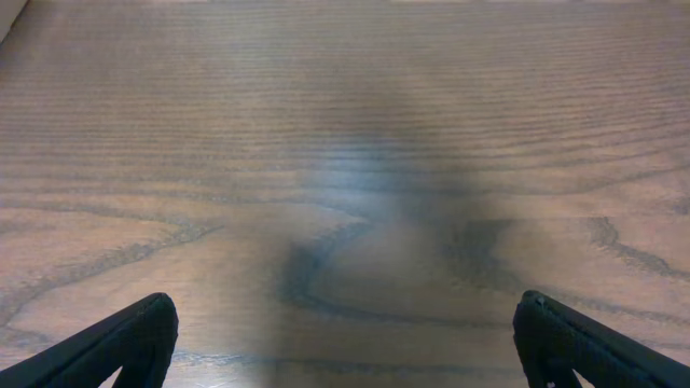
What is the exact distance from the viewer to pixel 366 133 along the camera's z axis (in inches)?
8.46

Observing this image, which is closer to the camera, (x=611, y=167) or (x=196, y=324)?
(x=196, y=324)

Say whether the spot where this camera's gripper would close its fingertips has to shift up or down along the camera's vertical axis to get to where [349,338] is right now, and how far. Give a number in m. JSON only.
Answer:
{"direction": "down", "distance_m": 0.035}

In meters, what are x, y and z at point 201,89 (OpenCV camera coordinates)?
(-0.091, -0.066, 0.225)

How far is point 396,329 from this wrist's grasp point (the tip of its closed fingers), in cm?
8.3

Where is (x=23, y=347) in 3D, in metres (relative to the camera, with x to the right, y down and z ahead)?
(-0.147, 0.071, 0.160)

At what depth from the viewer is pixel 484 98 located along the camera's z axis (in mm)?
229

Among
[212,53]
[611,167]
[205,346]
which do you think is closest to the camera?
[205,346]

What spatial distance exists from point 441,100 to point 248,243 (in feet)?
0.490

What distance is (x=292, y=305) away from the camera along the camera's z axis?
0.171m

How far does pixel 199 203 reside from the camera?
0.192m

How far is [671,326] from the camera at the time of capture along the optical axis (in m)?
0.171

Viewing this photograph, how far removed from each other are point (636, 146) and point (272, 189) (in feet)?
0.742

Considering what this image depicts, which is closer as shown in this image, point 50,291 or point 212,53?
point 50,291

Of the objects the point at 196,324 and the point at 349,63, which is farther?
the point at 349,63

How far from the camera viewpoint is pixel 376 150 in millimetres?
210

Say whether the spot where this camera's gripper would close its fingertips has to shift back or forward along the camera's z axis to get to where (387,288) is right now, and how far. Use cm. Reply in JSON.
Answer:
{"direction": "forward", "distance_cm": 8.1}

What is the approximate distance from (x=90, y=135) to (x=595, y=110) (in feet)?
1.049

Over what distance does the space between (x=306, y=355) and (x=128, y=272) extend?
0.324 feet

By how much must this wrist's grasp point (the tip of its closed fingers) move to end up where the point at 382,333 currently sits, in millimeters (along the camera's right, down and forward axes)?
(19, 33, 72)

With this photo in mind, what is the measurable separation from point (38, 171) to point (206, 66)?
116mm

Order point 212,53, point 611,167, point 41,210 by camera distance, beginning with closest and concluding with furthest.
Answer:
point 41,210, point 611,167, point 212,53

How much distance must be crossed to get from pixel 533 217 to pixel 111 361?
0.198 metres

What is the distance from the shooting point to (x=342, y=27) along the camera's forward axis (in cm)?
25.3

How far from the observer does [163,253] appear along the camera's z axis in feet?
0.590

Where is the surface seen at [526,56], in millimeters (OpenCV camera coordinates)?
(131, -97, 247)

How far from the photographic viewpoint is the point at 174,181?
0.647ft
